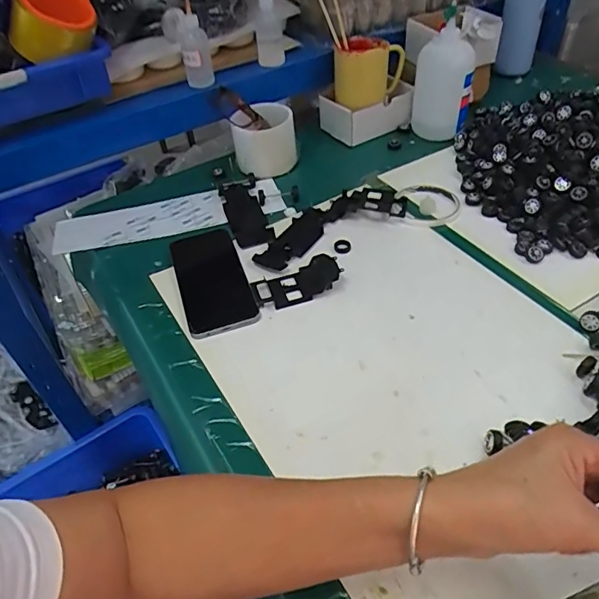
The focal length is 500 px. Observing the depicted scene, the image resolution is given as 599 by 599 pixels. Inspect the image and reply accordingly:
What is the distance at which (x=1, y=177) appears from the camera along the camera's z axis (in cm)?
60.9

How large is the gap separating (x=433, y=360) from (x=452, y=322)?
0.056 meters

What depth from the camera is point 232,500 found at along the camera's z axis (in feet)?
1.035

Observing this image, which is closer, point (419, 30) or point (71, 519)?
point (71, 519)

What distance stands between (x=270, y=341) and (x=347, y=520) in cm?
24.0

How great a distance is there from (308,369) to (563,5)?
953mm

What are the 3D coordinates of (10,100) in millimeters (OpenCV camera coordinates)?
(-347, -239, 607)

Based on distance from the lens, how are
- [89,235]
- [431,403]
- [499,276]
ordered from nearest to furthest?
[431,403] < [499,276] < [89,235]

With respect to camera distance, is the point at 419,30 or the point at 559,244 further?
the point at 419,30

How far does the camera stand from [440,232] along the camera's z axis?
0.614m

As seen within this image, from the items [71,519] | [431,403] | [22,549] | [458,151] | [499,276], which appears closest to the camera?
[22,549]

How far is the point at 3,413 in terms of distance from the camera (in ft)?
3.590

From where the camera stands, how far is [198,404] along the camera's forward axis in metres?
0.460

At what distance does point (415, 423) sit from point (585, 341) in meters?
0.189

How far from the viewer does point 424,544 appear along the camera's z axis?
0.282m

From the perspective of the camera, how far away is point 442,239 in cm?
60.2

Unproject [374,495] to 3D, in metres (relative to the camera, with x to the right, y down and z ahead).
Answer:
(0.044, 0.114, 0.294)

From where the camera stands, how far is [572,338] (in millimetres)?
481

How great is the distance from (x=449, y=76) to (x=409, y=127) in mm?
101

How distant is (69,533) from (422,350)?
1.076 ft

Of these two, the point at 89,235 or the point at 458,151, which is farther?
the point at 458,151

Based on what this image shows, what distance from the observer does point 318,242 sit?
59.7 cm

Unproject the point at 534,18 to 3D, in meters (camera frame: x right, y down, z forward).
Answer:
(0.386, -0.461, 0.829)
